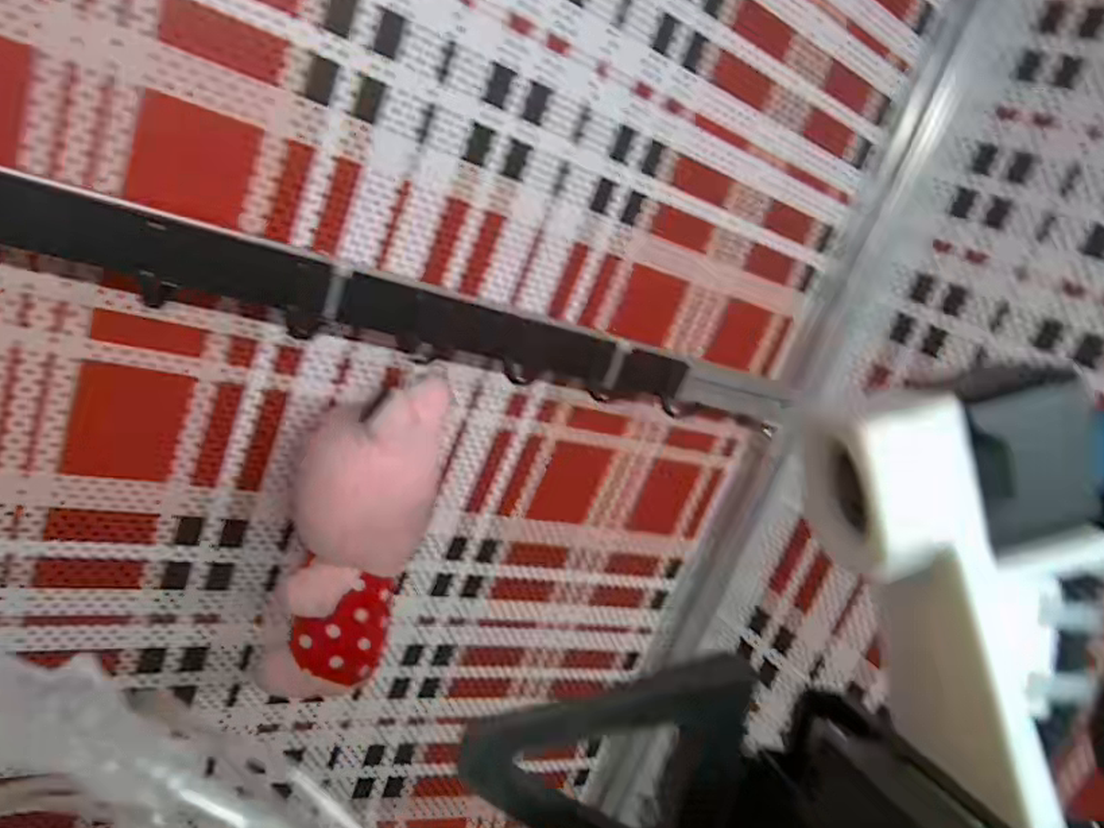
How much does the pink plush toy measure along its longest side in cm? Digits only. 18.3
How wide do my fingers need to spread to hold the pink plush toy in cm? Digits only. 7.7
